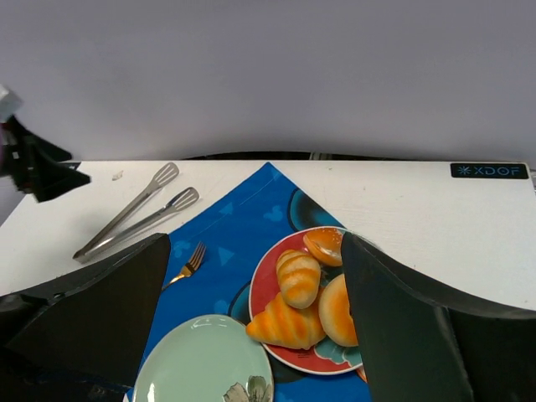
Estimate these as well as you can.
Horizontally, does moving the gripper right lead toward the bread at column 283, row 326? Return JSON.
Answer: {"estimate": true}
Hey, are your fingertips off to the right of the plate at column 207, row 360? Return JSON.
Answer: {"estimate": true}
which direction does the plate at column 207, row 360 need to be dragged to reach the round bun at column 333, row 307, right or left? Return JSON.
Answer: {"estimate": "right"}
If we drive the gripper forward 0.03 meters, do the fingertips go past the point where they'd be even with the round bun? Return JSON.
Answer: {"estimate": false}
